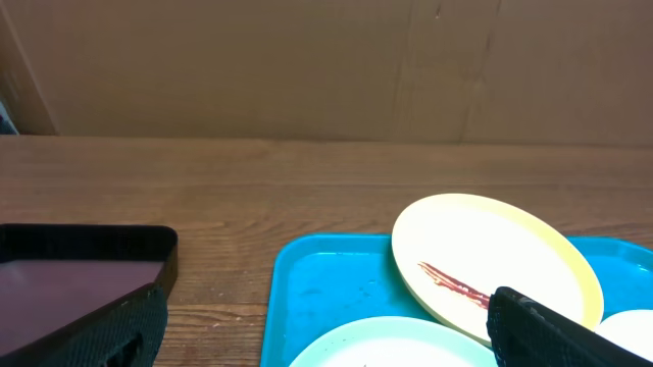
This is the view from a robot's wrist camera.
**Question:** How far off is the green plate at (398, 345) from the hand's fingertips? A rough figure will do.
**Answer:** Around 19 cm.

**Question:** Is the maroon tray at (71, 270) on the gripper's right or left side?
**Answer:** Left.

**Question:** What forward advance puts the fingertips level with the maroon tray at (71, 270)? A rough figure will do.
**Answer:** Around 17 cm.

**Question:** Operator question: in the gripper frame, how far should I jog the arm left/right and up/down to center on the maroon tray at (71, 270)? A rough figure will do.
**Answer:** Left: 24 cm, then down: 14 cm.

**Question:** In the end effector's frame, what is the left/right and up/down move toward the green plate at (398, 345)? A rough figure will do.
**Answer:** Right: 6 cm, then down: 15 cm.

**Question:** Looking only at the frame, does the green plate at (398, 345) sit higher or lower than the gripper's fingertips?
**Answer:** Lower.

